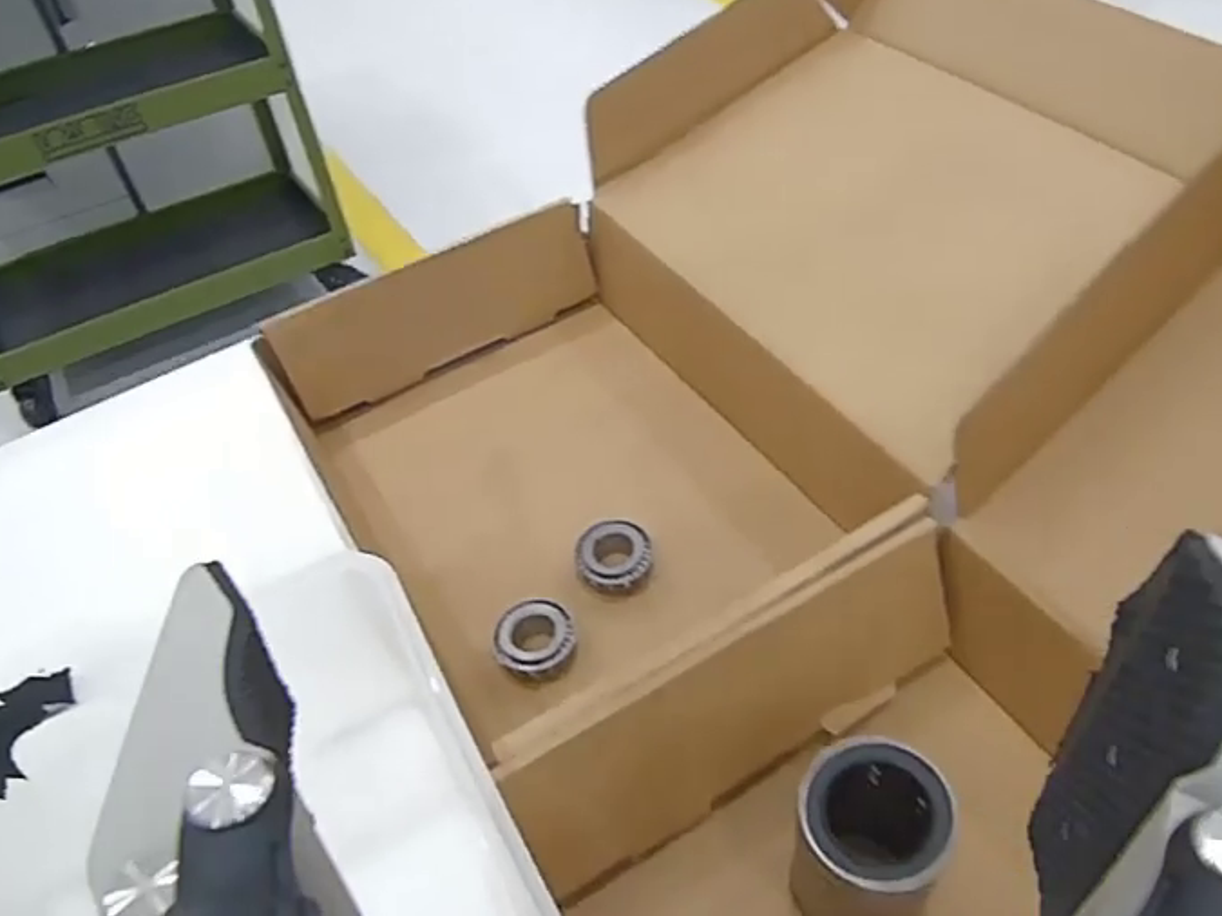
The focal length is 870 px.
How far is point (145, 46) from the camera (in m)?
1.43
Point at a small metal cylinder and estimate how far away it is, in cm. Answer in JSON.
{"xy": [871, 806], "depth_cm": 29.9}
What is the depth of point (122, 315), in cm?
144.8
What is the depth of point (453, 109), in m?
2.23
